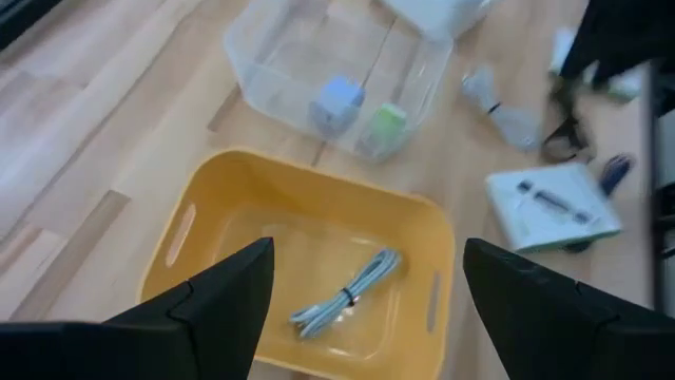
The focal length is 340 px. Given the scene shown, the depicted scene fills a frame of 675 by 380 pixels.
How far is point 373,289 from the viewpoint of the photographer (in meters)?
0.316

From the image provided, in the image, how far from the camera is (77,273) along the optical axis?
28.8 cm

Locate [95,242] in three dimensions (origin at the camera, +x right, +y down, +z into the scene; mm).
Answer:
(-217, 43, 300)

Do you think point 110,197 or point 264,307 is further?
point 110,197

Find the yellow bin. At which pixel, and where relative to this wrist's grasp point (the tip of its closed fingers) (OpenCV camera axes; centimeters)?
(211, 211), offset (-12.0, -0.4, 18.0)

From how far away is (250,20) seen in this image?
1.386ft

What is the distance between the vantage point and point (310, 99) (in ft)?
1.274

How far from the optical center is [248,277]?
0.082 meters

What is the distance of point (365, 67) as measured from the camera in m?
0.420

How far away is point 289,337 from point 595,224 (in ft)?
1.068

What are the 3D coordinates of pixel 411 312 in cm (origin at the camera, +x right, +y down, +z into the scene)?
(6.2, 10.3, 29.4)

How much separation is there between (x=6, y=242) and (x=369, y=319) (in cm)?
32.1

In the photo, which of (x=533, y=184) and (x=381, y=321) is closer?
(x=381, y=321)

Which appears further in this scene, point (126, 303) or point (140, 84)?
point (140, 84)

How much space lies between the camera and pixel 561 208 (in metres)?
0.354

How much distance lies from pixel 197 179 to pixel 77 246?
0.465 ft

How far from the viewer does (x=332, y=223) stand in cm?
33.0

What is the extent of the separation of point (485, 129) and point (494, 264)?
36.0 centimetres
